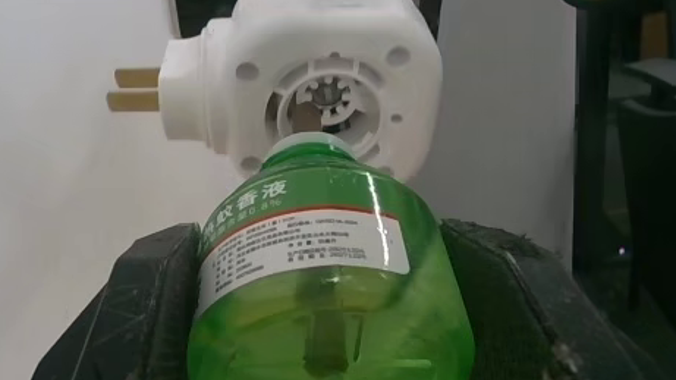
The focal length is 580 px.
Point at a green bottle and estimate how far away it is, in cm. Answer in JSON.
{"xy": [326, 370], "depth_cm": 8.0}
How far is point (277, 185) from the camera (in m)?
0.087
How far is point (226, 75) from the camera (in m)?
0.134
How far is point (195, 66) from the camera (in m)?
0.143
